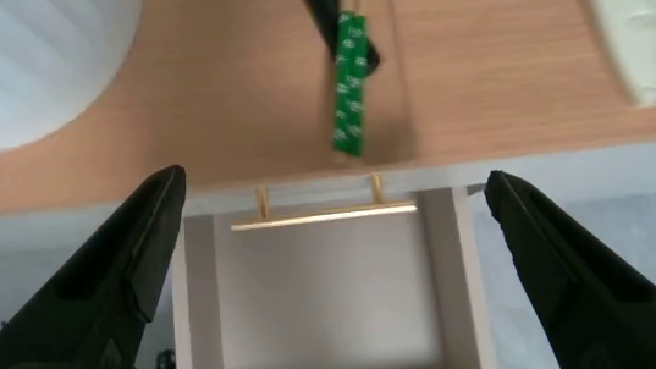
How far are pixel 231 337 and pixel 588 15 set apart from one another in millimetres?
544

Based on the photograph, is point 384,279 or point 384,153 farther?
point 384,279

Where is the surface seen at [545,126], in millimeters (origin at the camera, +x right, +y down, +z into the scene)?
(115, -31, 216)

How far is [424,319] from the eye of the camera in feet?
1.90

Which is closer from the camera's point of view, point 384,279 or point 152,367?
point 384,279

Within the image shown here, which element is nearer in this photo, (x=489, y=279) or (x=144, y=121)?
(x=144, y=121)

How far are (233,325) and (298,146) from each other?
1.449 ft

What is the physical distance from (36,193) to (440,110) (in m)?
0.22

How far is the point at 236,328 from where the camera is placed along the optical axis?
57.1 centimetres

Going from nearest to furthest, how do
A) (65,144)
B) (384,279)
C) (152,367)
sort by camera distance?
(65,144), (384,279), (152,367)

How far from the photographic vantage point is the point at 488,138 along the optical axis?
0.21 meters

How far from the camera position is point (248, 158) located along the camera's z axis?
20.8cm

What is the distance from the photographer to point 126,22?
0.659ft

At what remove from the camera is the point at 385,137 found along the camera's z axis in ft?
0.69

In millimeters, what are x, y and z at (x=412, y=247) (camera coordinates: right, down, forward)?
(122, 92, 590)

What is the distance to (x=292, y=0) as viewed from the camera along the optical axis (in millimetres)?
224

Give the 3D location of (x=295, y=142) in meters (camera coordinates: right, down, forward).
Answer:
(-0.017, -0.022, 0.210)

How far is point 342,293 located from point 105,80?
0.46 meters

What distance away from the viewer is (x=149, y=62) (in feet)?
0.70

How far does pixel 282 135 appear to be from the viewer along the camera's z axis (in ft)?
0.69

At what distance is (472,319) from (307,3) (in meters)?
0.39

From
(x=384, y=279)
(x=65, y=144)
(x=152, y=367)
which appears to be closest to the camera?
(x=65, y=144)

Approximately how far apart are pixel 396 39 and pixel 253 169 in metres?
0.11
